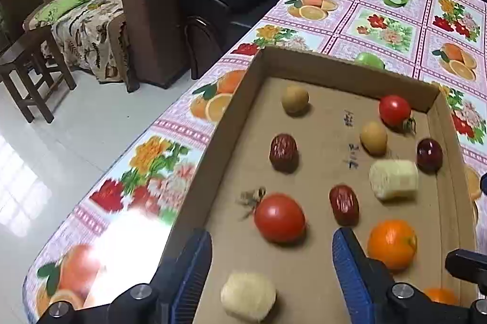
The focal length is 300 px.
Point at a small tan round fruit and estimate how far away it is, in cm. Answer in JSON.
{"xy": [372, 133], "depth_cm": 24.7}
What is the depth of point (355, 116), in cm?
28.6
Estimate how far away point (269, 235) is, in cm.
19.0
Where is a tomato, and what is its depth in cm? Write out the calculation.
Location: (279, 217)
Edge pixels: (261, 200), (298, 238)
Apparent span = sqrt((298 - 261)^2 + (238 - 200)^2) = 53 px
Physical span ≈ 3.6 cm
Distance = focal length * physical span / apparent span = 300 * 3.6 / 53 = 20.4 cm
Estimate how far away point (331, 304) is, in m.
0.179
